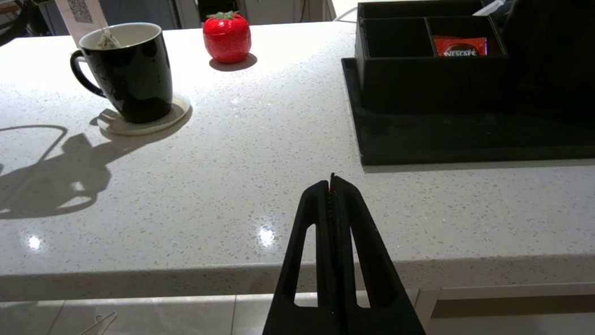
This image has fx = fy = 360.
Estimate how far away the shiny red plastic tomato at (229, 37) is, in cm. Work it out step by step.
Actual size ≈ 6.9 cm
Edge pixels: (204, 41), (250, 34)
Size in the image = √((250 - 204)² + (41 - 34)²) = 47 px
Depth = focal length · actual size / size in the image = 360 · 6.9 / 47 = 52.9 cm
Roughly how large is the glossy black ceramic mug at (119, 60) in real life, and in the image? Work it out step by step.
Actual size ≈ 11.9 cm
Edge pixels: (111, 26), (134, 122)
Size in the image = √((134 - 111)² + (122 - 26)²) = 99 px
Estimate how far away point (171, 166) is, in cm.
37.7
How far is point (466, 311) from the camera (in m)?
1.138
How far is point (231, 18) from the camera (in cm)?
54.2
